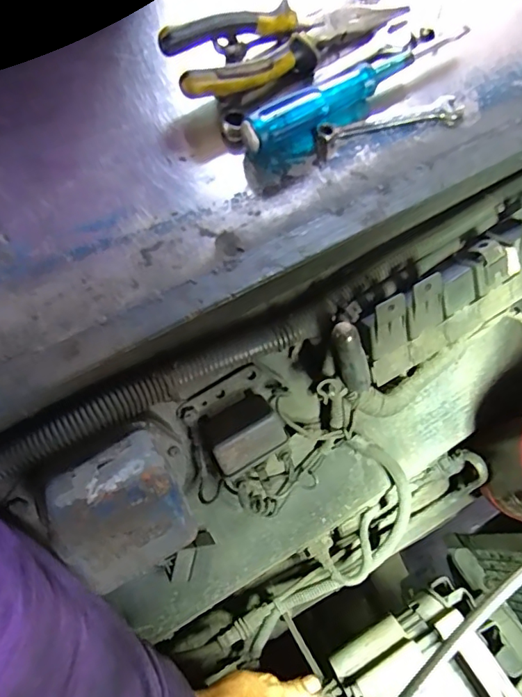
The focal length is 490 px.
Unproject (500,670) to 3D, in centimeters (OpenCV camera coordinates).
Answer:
(18.0, 24.2, 38.0)

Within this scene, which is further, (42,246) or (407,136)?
(407,136)

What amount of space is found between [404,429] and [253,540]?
155 mm

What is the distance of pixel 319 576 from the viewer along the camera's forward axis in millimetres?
480

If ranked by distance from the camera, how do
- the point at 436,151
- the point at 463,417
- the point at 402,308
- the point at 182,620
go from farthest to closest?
the point at 463,417 → the point at 182,620 → the point at 436,151 → the point at 402,308

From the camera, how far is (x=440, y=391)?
1.392 feet

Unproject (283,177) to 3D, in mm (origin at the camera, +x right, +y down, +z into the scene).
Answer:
(15, -115, 329)

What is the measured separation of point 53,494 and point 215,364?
11.0 cm

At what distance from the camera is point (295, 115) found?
32.2 cm

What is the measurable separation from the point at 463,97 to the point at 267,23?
0.15 m

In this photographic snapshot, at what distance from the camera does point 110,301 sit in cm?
28.6

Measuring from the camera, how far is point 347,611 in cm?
103.6

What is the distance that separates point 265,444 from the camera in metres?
0.32

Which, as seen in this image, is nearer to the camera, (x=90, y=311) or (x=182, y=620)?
(x=90, y=311)

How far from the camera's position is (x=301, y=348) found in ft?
1.11

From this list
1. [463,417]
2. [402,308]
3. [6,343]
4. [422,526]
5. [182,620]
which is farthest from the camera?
[422,526]

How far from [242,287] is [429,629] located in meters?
0.33

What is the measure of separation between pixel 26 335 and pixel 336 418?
0.21 meters

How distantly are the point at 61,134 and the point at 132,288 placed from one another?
0.14 meters

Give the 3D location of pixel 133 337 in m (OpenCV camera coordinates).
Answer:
(-0.072, -0.007, 0.275)

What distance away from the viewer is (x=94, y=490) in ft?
0.81

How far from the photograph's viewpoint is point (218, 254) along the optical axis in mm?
304

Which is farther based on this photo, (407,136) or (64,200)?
(407,136)
